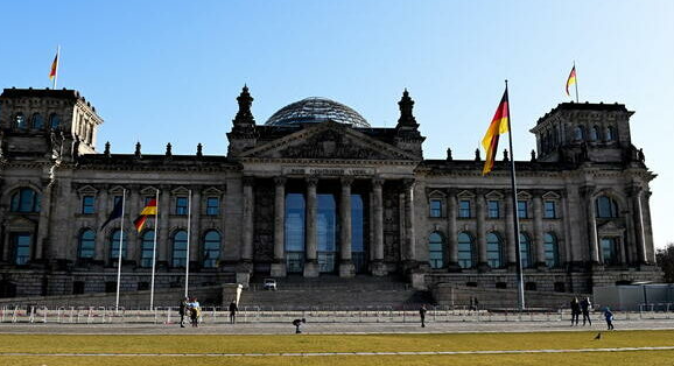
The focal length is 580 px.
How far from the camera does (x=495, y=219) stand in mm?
75341

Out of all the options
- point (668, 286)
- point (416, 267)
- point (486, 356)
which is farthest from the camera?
point (416, 267)

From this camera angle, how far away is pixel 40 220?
68.0m

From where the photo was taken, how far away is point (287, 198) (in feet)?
238

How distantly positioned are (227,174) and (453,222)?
29001mm

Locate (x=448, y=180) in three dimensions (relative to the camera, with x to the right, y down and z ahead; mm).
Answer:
(14407, -362, 75396)

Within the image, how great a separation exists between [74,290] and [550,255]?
59461mm

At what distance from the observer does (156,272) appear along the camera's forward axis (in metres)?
68.9

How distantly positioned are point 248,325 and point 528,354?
1999 centimetres

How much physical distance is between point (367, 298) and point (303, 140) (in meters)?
22.5

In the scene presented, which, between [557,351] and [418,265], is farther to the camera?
[418,265]

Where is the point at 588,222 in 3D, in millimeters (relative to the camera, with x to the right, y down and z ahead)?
(31980, 4991, 74381)

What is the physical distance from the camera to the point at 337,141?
69894 mm

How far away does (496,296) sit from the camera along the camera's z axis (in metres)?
58.3

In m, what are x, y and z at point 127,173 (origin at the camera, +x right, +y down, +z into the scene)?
(-25.97, -1.22, 71.47)

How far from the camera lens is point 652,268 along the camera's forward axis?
72776 millimetres

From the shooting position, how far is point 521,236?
76.0 m

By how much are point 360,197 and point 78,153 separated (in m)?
36.3

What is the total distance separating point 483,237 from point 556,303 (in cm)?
1713

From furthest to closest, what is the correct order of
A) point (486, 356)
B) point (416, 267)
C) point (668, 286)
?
point (416, 267) → point (668, 286) → point (486, 356)

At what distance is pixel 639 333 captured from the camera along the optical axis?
93.6 ft

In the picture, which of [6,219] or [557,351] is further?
[6,219]

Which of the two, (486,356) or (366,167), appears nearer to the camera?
(486,356)
